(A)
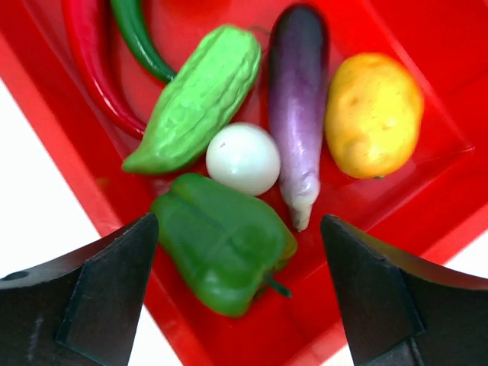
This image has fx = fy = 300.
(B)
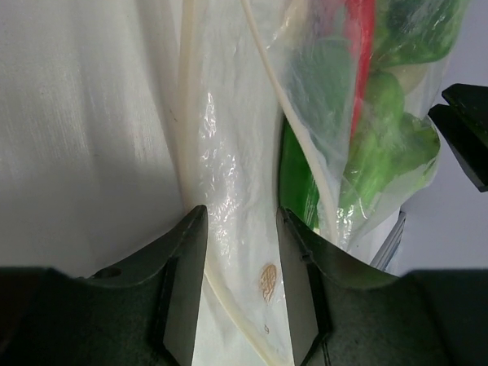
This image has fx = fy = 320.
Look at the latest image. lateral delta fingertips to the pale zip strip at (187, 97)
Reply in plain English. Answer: 2.3 cm left or so.
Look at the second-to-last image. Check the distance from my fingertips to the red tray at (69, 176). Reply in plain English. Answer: It's 9.3 cm.
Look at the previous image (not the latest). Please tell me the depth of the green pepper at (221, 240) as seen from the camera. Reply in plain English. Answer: Close to 16.4 cm.
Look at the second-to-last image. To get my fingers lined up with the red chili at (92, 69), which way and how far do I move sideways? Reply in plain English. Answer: 11.1 cm left.
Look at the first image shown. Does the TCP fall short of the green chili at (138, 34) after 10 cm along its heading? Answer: yes
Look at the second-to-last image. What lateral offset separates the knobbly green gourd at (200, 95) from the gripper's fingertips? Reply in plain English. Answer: My estimate is 2.8 cm left.
